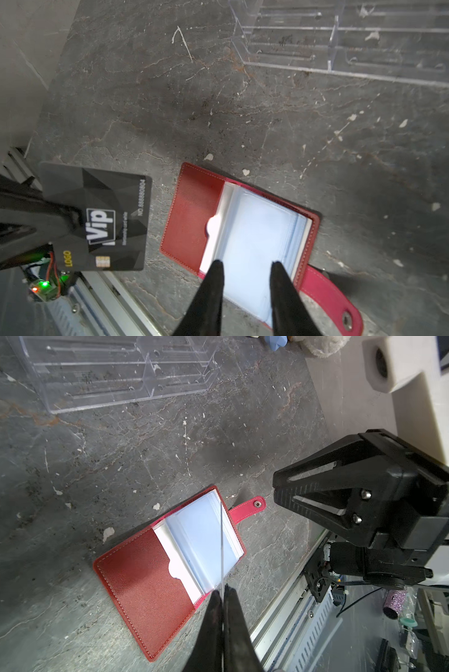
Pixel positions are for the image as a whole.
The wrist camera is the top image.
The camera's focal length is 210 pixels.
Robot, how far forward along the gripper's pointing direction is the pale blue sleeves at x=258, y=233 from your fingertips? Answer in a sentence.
Along the gripper's pointing direction, the pale blue sleeves at x=258, y=233 lies ahead of the fingertips by 8.0 centimetres.
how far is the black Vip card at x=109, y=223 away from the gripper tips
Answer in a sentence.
The distance from the fingertips to the black Vip card at x=109, y=223 is 9.4 centimetres.
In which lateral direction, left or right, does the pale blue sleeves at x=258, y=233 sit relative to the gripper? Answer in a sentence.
The side of the gripper that the pale blue sleeves at x=258, y=233 is on is the right.
